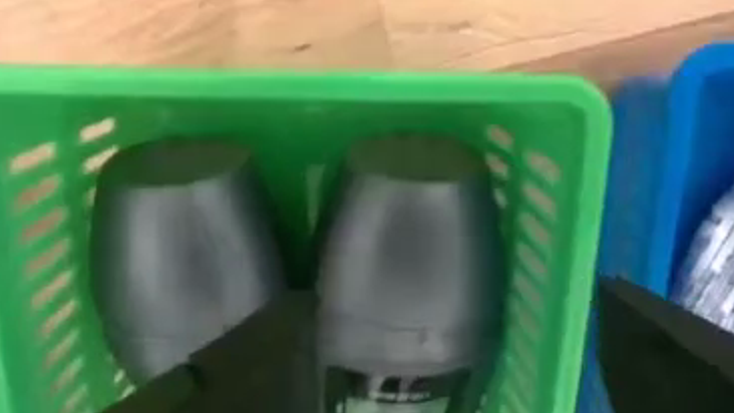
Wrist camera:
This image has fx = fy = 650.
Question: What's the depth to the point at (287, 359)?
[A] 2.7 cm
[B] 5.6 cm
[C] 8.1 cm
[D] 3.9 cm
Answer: C

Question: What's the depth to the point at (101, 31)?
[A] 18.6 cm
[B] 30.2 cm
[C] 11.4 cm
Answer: A

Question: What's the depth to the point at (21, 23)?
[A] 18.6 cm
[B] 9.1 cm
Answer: A

